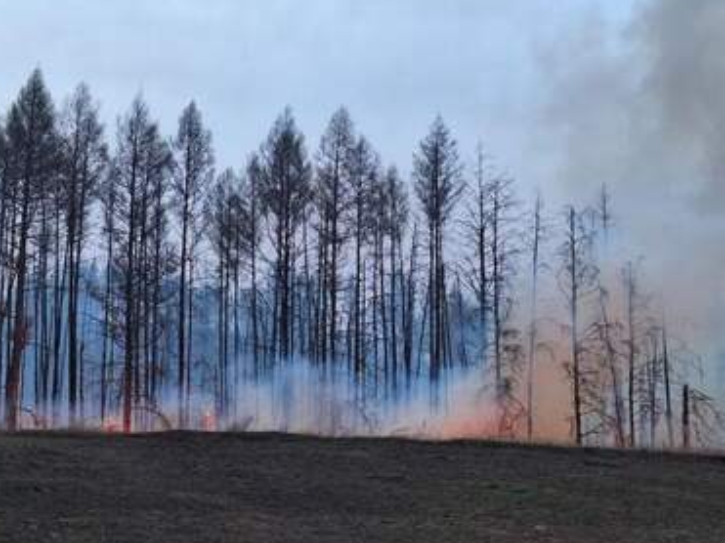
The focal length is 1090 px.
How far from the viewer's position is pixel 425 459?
24.3 metres

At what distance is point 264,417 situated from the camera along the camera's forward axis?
1628 inches

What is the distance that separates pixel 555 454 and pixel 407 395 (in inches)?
744

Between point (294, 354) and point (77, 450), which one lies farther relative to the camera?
point (294, 354)

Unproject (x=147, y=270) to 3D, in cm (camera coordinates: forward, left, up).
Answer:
(4351, 841, 2)

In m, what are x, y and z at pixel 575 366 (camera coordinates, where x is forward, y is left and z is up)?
(42.74, -8.41, -3.74)

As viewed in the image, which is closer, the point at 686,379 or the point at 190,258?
the point at 190,258

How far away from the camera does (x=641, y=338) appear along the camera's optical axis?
51.1m

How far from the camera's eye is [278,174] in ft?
154

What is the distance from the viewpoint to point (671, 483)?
23.3 metres

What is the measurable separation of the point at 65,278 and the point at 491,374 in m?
18.2

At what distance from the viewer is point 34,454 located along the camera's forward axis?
21473 mm

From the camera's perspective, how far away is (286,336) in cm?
4512

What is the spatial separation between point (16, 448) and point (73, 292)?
21.5 meters

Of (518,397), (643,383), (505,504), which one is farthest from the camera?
(643,383)

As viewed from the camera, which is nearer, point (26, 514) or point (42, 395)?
point (26, 514)

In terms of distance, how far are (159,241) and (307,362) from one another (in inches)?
314

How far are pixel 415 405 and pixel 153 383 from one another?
444 inches

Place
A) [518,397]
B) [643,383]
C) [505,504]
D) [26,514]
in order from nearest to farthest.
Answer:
[26,514]
[505,504]
[518,397]
[643,383]

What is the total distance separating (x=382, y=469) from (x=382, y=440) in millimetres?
3912

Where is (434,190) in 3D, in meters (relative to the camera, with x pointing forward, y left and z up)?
(47.35, -3.14, 3.50)

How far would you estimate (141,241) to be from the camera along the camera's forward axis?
44.5 metres

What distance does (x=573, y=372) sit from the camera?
4326 centimetres
